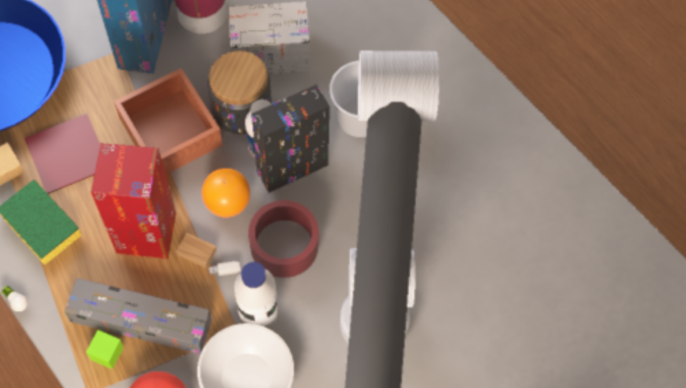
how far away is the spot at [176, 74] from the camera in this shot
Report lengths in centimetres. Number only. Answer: 157
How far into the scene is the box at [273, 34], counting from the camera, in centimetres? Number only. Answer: 157
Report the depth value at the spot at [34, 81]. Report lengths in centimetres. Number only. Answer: 161
